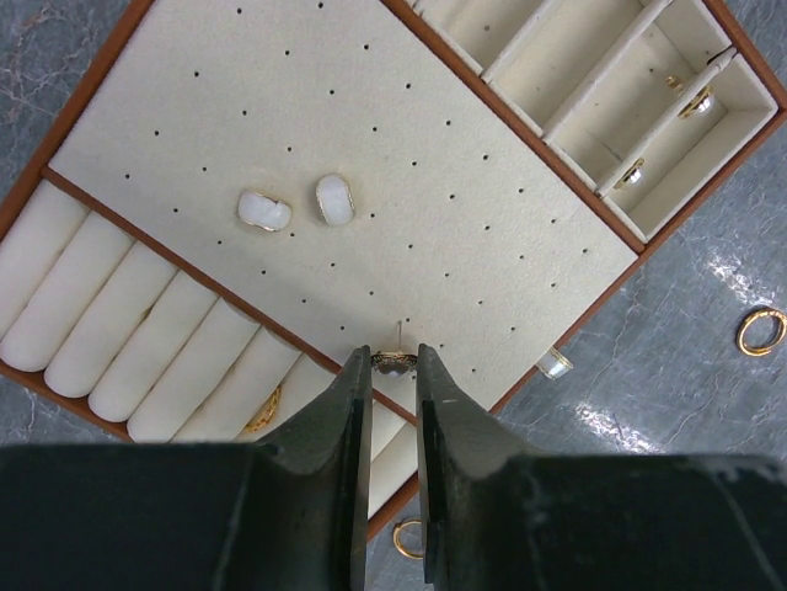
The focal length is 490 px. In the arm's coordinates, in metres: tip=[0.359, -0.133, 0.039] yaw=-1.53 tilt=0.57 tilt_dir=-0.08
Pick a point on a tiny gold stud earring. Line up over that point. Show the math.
Tiny gold stud earring: pixel (395, 363)
Where the gripper would land: (395, 358)
Offset right in the picture ≈ 0.000 m
Offset up in the picture ≈ -0.002 m
Picture right, in the arm's axes = (cos(yaw), sin(yaw)) = (cos(-1.53), sin(-1.53)) = (0.041, -0.999)
Picture up, in the arm's axes = (-sin(yaw), cos(yaw)) = (0.999, 0.041)
Move = offset right × picture right + offset up × picture up = 0.000 × (0.041, -0.999) + (-0.002) × (0.999, 0.041) = (-0.002, 0.000) m
Goal = tip + move = (0.359, -0.133) + (-0.002, 0.000) = (0.357, -0.133) m
Length of the move = √((-0.002)² + 0.000²) = 0.002 m
Lined up already (within 0.02 m)? 0.002 < 0.02, so yes
